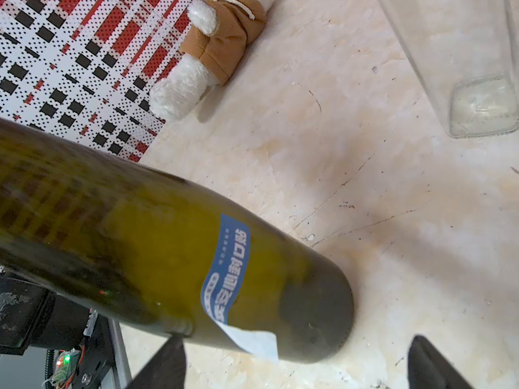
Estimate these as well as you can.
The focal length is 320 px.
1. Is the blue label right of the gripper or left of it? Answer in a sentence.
The answer is left.
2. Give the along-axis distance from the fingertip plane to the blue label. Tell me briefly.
Looks like 2.6 in.
